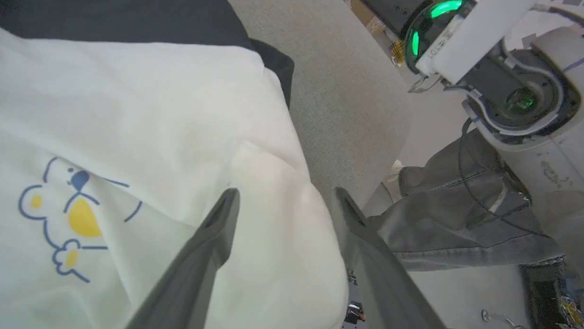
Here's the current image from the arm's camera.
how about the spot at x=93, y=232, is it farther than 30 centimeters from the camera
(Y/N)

N

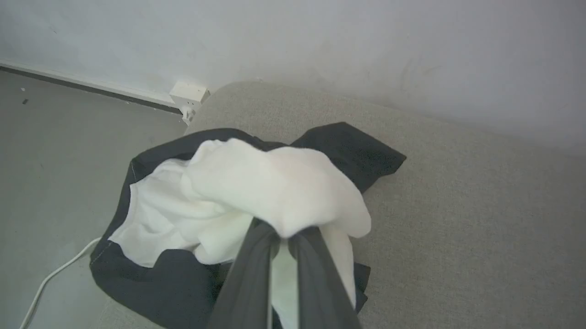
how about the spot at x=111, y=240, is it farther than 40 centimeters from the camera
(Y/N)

N

